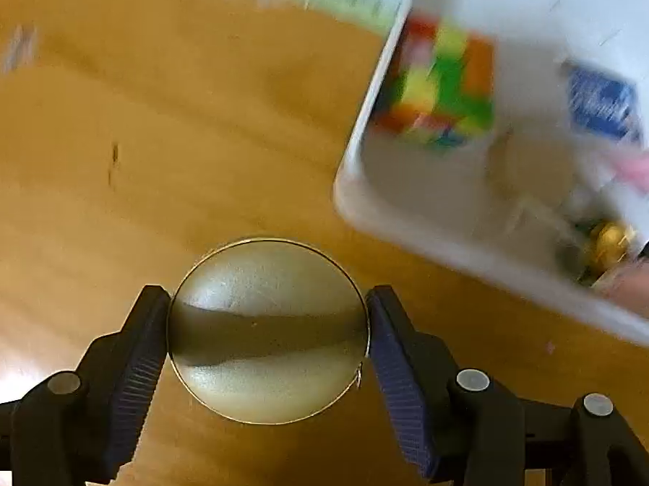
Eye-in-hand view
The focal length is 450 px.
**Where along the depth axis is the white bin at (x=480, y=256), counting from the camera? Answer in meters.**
0.210 m

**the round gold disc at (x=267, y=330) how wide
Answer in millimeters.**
50 mm

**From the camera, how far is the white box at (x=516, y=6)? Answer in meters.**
0.268 m

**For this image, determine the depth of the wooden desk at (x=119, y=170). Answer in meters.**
0.238 m

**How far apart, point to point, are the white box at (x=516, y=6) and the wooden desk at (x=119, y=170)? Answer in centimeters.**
29.2 cm

